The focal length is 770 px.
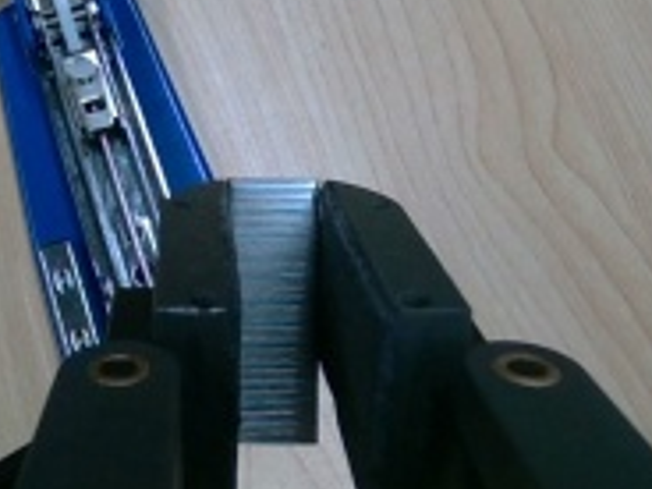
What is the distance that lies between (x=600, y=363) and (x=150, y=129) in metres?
0.147

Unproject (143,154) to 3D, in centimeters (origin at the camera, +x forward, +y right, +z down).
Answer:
(20.9, -5.1, -2.5)

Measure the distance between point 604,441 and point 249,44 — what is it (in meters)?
0.210

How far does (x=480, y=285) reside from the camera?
0.241 m

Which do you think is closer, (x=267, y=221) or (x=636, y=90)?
(x=267, y=221)

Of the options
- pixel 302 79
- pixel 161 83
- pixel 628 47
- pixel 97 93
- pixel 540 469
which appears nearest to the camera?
pixel 540 469

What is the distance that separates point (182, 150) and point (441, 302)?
0.520 ft

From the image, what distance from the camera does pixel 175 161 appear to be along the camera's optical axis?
0.220 meters

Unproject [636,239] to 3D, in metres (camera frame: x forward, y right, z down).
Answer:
(0.253, 0.093, -0.002)

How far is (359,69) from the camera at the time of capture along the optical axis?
257 mm

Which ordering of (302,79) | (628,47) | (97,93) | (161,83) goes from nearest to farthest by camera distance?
(97,93)
(161,83)
(302,79)
(628,47)

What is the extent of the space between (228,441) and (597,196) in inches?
8.03

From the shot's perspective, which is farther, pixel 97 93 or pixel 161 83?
pixel 161 83

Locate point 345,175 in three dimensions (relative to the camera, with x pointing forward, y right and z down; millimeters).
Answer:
(245, 5, -22)

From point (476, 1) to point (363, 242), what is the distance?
0.206 meters

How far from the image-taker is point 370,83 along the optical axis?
0.256 metres

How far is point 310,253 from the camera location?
0.101 m

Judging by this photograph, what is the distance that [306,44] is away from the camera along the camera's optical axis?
0.841 ft

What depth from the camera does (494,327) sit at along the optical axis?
23.7 cm

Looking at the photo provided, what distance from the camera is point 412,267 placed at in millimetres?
84

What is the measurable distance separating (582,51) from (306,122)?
0.324 ft

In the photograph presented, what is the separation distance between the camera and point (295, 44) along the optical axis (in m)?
0.256

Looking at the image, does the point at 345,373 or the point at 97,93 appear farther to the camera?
the point at 97,93
